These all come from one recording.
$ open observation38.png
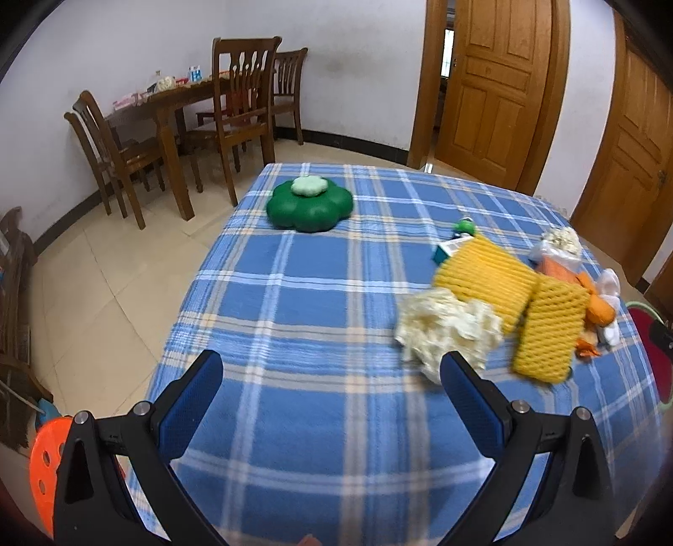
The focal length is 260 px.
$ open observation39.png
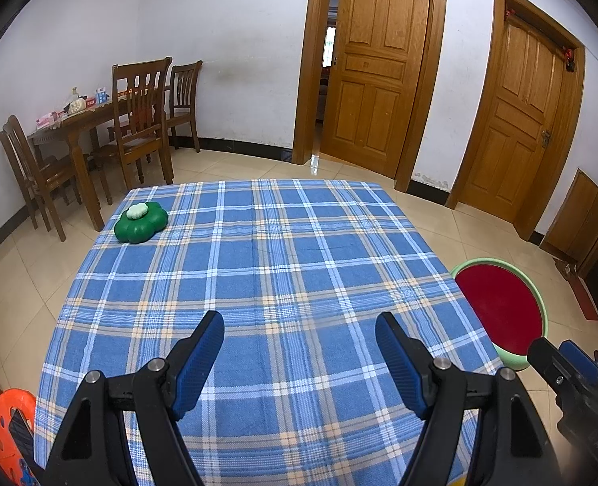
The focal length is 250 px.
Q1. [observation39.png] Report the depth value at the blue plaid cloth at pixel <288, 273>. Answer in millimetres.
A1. around 304 mm

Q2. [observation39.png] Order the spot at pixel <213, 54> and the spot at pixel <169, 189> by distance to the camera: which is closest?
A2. the spot at pixel <169, 189>

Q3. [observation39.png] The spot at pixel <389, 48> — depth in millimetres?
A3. around 1399 mm

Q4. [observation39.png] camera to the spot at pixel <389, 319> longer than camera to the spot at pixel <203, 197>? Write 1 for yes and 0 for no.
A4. 0

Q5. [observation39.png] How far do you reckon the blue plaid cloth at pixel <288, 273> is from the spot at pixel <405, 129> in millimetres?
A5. around 1898 mm

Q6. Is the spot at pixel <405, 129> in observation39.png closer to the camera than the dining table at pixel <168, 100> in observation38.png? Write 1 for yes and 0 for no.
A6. 0

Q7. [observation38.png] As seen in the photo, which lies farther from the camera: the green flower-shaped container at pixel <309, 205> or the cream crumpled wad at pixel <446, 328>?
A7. the green flower-shaped container

